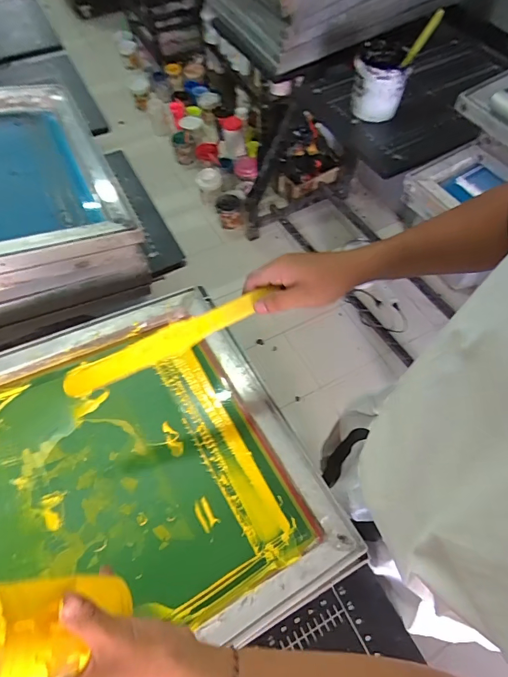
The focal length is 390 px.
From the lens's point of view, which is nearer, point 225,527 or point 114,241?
point 225,527

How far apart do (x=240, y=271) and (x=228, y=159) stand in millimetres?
544

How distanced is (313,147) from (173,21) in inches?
51.82

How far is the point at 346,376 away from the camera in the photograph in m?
1.483

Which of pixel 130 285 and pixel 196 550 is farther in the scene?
pixel 130 285

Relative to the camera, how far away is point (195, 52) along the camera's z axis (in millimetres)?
2322

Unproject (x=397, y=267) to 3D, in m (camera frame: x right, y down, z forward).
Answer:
(0.163, -0.079, 0.439)

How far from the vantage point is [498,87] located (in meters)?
0.672

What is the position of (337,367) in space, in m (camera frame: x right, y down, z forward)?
(0.326, 0.117, 1.486)

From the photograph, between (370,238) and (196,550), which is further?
(370,238)

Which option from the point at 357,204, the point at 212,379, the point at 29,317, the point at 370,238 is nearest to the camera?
the point at 212,379

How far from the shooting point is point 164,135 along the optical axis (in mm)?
2133

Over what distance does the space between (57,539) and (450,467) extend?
1.432ft

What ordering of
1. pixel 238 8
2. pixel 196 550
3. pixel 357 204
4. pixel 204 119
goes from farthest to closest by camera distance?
pixel 204 119 > pixel 357 204 > pixel 238 8 > pixel 196 550

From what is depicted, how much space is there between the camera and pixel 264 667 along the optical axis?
28.8 centimetres

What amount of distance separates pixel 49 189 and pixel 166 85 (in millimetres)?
1930

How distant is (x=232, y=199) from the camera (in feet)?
5.938

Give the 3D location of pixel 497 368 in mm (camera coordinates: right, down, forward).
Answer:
(182, 23, 280)

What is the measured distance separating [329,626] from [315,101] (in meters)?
1.108

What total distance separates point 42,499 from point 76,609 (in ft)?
0.803

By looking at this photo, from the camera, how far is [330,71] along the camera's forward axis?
1.053 meters

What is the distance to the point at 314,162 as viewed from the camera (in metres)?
1.770

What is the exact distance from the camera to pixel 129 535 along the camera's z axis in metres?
0.453
